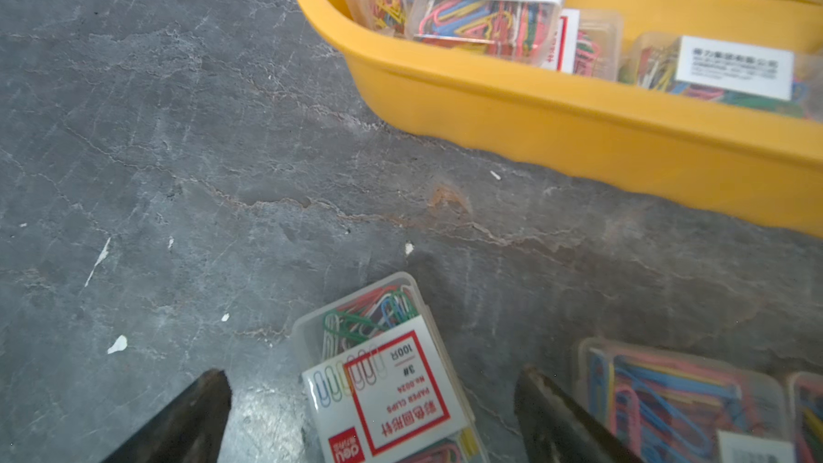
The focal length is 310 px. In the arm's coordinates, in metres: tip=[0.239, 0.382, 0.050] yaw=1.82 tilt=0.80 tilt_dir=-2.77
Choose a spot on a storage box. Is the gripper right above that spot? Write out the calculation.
Storage box: pixel (561, 134)
Spot straight below the gripper: (378, 377)
Error right in the picture ≈ 0.063 m
Error up in the picture ≈ 0.072 m
Picture right, in the arm's axes = (cos(yaw), sin(yaw)) = (cos(1.82), sin(1.82)) = (-0.247, 0.969)
Picture up, in the arm's axes = (-sin(yaw), cos(yaw)) = (-0.969, -0.247)
Move = error right * picture right + error up * picture up = 0.063 * (-0.247, 0.969) + 0.072 * (-0.969, -0.247) = (-0.085, 0.043) m
New position = tip + move = (0.239, 0.382) + (-0.085, 0.043) = (0.154, 0.425) m
Distance to move = sqrt((-0.085)^2 + 0.043^2) = 0.095 m
Lined up (within 0.02 m)? 0.095 >= 0.02, so no
